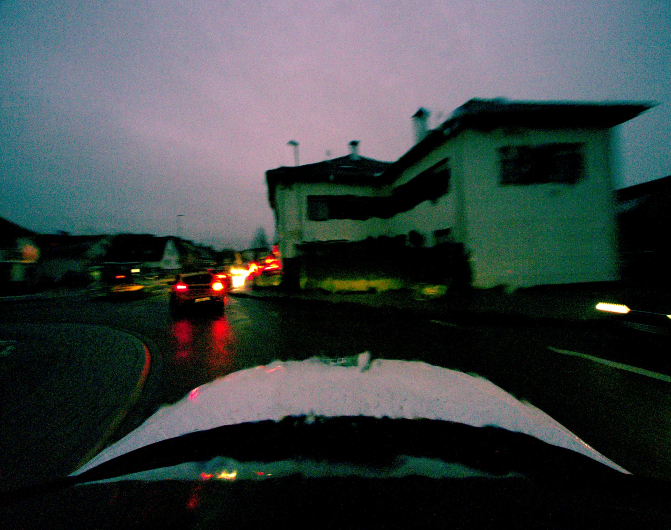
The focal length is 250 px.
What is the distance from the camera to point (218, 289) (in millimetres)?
9455

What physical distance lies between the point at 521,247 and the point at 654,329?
27.1 ft

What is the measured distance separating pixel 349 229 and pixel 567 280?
12.2 metres

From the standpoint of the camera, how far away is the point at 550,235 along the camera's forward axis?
1126 cm

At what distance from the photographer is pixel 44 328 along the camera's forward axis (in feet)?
22.7

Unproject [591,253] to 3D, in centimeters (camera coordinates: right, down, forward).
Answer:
(1139, -46, 1136)

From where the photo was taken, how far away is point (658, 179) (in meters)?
27.0

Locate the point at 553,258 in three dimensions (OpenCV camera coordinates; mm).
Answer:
(9558, -233, 11268)

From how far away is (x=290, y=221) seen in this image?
56.3ft

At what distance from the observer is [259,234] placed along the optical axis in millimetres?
35185

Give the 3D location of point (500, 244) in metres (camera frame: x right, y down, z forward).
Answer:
(7.15, -0.84, 11.17)

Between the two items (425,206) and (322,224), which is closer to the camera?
(425,206)

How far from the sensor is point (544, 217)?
37.0 ft

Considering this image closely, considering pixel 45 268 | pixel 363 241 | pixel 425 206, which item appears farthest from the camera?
pixel 45 268

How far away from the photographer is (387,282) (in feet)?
38.9

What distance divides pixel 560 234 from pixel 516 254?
223cm

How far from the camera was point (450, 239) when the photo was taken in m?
12.2

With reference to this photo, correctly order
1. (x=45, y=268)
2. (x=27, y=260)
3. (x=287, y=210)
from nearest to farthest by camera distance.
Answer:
(x=287, y=210) → (x=27, y=260) → (x=45, y=268)

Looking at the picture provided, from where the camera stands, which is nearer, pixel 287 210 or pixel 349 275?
pixel 349 275

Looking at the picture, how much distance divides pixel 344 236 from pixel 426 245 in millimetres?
6084

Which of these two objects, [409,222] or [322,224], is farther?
[322,224]

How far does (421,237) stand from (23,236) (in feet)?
144

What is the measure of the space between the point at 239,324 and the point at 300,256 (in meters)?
7.42
